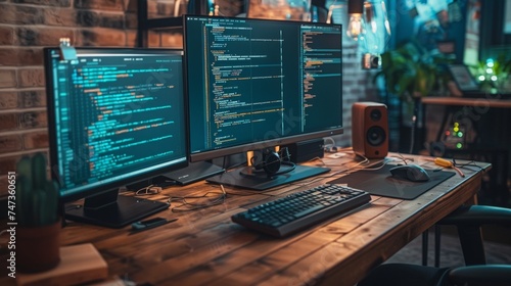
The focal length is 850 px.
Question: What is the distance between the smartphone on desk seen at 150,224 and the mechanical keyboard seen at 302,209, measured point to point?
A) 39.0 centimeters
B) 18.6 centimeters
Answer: A

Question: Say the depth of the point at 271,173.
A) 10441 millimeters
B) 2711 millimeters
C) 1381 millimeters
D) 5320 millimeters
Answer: B

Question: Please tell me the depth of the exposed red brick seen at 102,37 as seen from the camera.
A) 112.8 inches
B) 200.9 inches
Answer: A

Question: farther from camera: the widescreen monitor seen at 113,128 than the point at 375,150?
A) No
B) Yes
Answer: A

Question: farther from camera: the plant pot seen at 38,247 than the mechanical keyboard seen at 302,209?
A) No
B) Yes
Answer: A

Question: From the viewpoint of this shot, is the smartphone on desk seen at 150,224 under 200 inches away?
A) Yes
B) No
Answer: A

